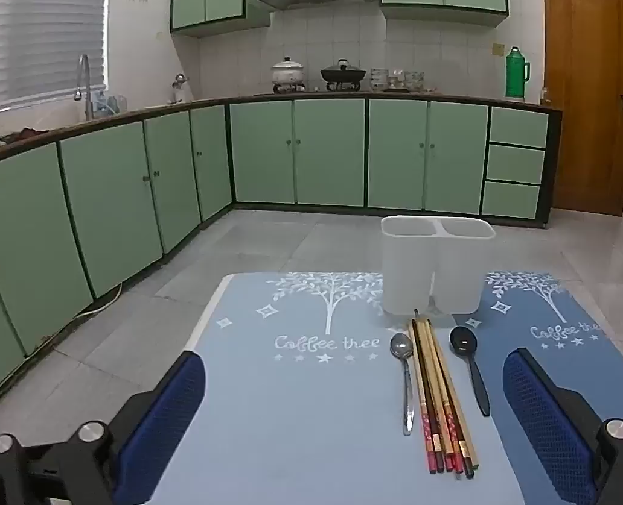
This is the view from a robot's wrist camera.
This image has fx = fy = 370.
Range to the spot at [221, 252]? About 1.97 m.
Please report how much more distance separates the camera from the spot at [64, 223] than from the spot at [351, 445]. About 0.91 m.
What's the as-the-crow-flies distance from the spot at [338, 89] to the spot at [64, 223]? About 1.86 m.
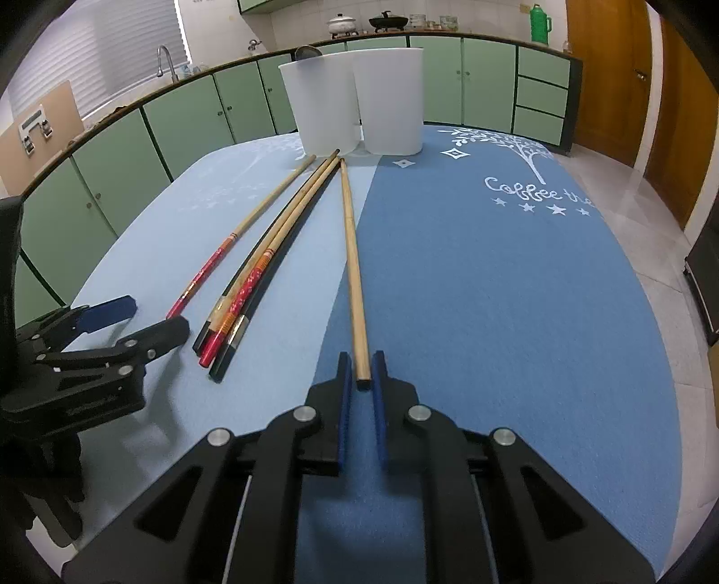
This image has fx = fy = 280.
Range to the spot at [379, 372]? About 0.10 m.
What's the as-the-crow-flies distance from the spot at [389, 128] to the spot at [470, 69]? About 1.80 m.
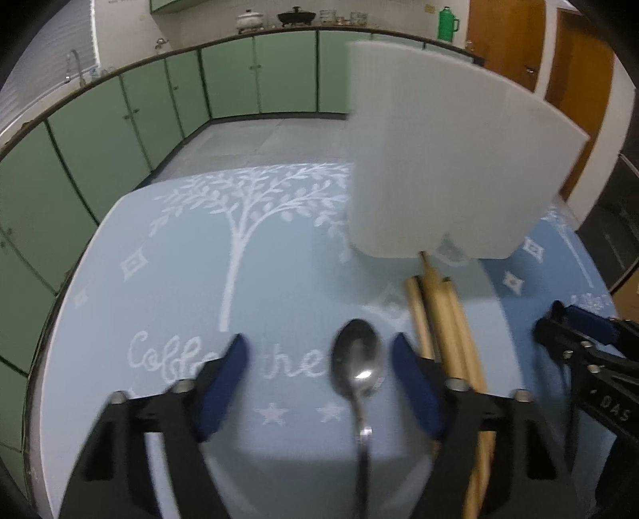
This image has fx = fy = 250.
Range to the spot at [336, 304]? About 0.13 m.
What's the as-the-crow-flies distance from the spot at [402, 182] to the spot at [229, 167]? About 1.33 m.
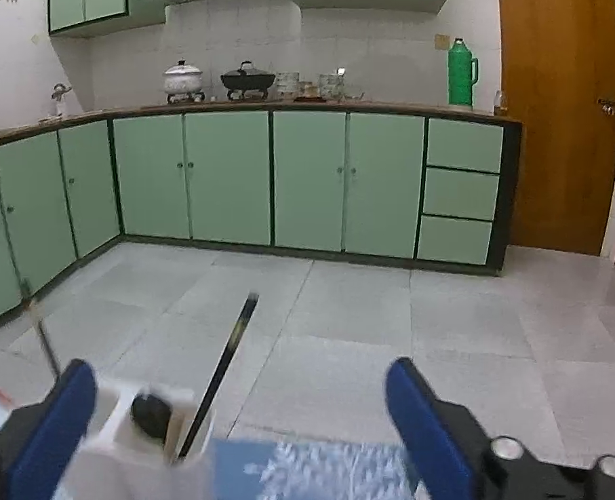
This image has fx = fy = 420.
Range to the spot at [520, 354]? About 1.40 m.
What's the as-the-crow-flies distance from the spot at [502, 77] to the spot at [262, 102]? About 1.42 m.
